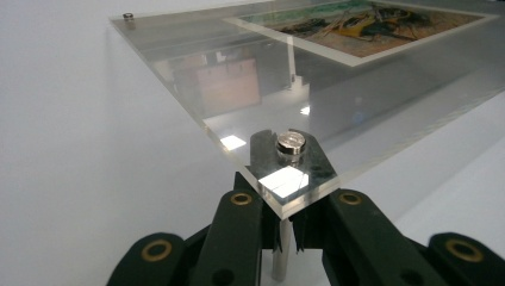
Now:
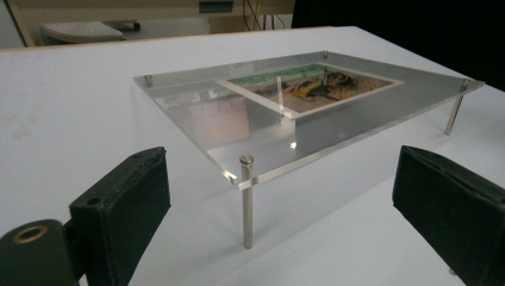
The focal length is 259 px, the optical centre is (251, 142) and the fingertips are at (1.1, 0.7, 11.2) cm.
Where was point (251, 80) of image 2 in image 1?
[273, 17]
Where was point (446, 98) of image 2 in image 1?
out of view
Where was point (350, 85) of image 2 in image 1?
[420, 21]
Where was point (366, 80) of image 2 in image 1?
[439, 15]
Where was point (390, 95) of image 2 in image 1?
[486, 33]
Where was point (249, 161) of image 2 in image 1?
[298, 147]
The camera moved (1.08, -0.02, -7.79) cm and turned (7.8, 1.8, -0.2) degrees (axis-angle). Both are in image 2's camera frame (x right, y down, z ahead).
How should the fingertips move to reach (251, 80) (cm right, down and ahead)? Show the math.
Same point in image 1: (273, 17)
Lens distortion: small
With the camera's turn undone = (273, 17) rotated by (-7.8, -1.8, 0.2) degrees = (264, 58)
Shift in y = 58 - 80 = -22 px
Pixels from centre = 58 - 142 = -84 px
Depth = (focal length * move down - pixels from centre * move ahead) / shift = (259 * (-0.02) - (-84) * (-7.79)) / (-22) = (-5.18 - 654.36) / (-22) = -659.54 / (-22) = 30.0 cm
Right of the camera = (x - centre x) * depth / focal length = (251 - 251) * 30.0 / 259 = 0.0 cm
Down from the camera = (y - centre y) * depth / focal length = (80 - 142) * 30.0 / 259 = -7.2 cm
From the fingertips = (right, down, depth) - fingertips = (0.0, -7.2, 30.0) - (1.1, 0.7, 11.2) = (-1.1, -7.9, 18.8) cm
Between the fingers? no
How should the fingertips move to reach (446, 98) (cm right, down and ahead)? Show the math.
Same point in image 1: out of view, so can't triangulate
Depth by eye ~ 25.0 cm
Right of the camera ~ 19.0 cm
Down from the camera ~ -4.3 cm
From the fingertips = (right, down, depth) - fingertips = (19.0, -4.3, 25.0) - (1.1, 0.7, 11.2) = (17.9, -5.0, 13.8) cm
Between the fingers? no
